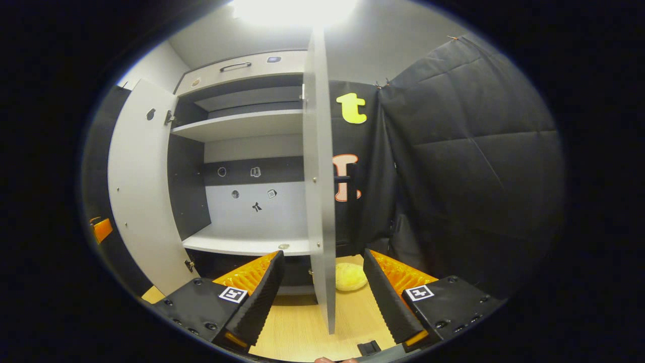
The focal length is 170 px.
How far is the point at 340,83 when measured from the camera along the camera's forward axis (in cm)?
91.3

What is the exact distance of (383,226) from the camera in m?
0.998

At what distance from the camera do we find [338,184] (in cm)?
94.5

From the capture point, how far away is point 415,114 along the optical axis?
25.92 inches

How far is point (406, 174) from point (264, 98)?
0.839 metres

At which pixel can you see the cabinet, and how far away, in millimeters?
(242,151), 534 millimeters

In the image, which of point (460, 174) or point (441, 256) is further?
point (441, 256)

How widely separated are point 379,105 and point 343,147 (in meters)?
0.479

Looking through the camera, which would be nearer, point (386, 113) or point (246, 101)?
point (246, 101)

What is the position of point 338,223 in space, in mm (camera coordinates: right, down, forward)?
(93, 261, 963)

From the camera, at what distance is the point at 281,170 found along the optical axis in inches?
22.51

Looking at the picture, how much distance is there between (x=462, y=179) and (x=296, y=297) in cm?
90.9

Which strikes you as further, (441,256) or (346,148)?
(346,148)

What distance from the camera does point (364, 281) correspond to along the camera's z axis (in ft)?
1.974

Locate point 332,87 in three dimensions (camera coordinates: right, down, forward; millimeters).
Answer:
(58, -740, 903)

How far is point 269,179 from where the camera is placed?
56.8 centimetres

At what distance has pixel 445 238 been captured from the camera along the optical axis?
565 millimetres

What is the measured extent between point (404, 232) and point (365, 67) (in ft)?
4.671
